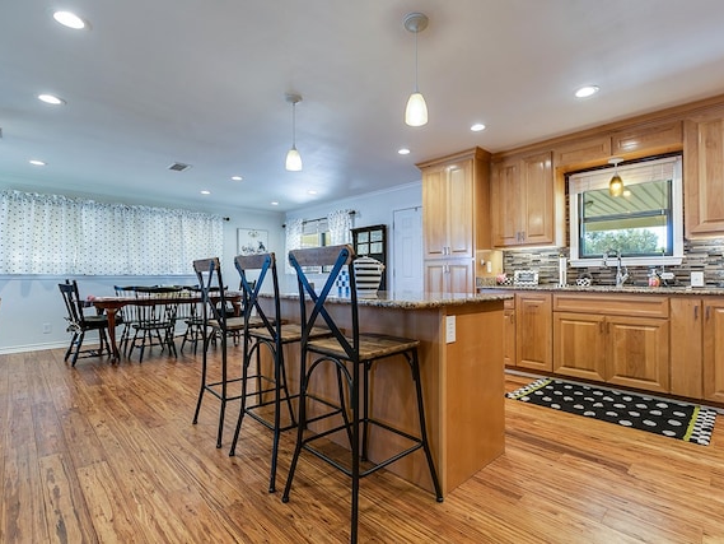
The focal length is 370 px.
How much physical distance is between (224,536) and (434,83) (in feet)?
9.19

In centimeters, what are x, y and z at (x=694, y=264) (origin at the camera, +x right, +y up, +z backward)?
(291, 7, -314)

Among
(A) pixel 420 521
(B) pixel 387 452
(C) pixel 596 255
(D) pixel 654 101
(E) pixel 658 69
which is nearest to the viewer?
(A) pixel 420 521

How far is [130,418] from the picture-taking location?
2.77 m

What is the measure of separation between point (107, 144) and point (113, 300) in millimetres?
1793

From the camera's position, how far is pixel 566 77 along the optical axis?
2.49m

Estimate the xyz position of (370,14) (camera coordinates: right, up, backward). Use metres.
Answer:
(0.05, 1.32, -1.91)

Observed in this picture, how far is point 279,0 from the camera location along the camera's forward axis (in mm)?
1836

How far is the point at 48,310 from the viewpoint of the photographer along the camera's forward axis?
18.2ft

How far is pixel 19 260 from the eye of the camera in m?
5.32

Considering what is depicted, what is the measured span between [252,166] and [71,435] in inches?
126

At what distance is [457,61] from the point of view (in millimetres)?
2321

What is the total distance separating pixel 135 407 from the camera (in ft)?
9.90

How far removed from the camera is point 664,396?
9.40 ft

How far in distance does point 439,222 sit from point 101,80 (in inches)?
127

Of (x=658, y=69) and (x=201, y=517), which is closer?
(x=201, y=517)

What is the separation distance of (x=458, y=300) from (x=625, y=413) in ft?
6.35

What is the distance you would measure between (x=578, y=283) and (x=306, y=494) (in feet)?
10.8

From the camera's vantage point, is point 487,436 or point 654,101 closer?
point 487,436

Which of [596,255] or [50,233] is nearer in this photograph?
[596,255]

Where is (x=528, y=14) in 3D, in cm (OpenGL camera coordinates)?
(87, 133, -189)

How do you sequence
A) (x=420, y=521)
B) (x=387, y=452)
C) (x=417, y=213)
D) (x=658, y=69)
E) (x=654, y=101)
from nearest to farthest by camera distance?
(x=420, y=521)
(x=387, y=452)
(x=658, y=69)
(x=654, y=101)
(x=417, y=213)

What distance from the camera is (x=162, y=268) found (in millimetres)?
6433
